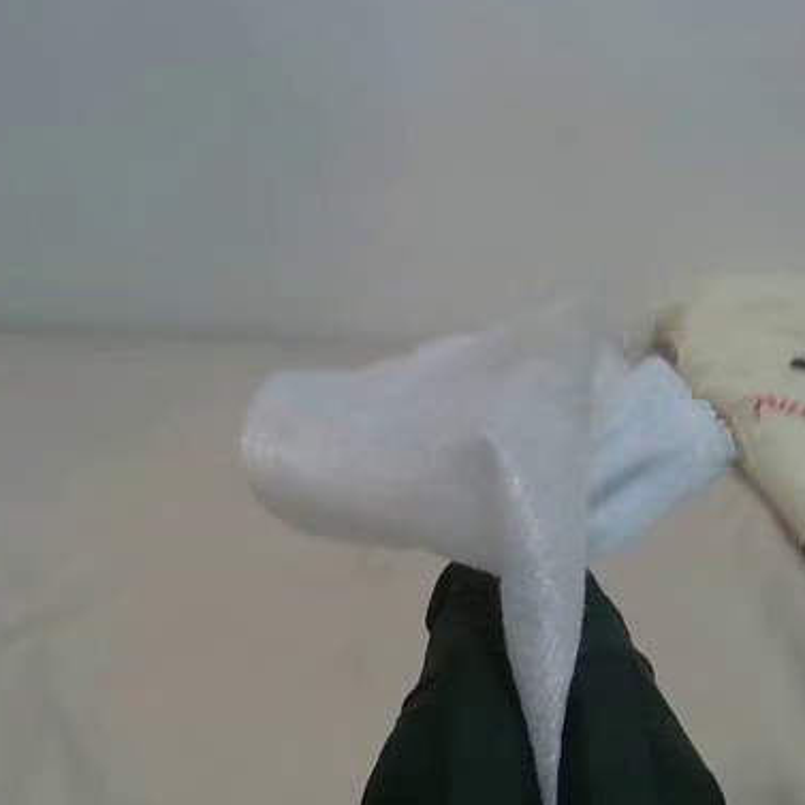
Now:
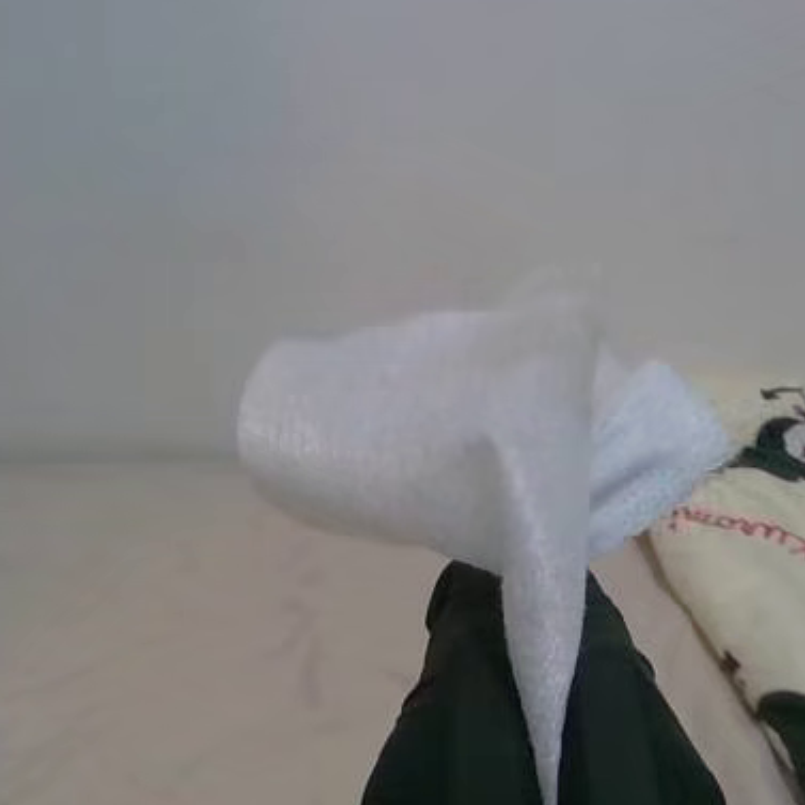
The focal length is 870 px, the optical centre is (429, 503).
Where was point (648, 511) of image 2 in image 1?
moved
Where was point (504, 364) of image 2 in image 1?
moved
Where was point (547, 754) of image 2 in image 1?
on the gripper
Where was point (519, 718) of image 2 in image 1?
on the gripper
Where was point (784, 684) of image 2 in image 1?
out of view
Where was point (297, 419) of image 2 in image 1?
moved
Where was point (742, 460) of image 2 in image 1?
out of view
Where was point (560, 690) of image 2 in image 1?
on the gripper
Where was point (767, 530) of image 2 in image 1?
out of view
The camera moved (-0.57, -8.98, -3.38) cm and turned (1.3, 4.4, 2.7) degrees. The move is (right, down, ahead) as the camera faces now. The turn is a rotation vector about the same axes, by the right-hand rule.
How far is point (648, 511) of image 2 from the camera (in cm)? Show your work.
Match in image 1: it moved, so can't triangulate
Depth by eye ~ 9.8 cm
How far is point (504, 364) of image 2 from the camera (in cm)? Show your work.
Match in image 1: it moved, so can't triangulate
Depth by eye ~ 9.9 cm
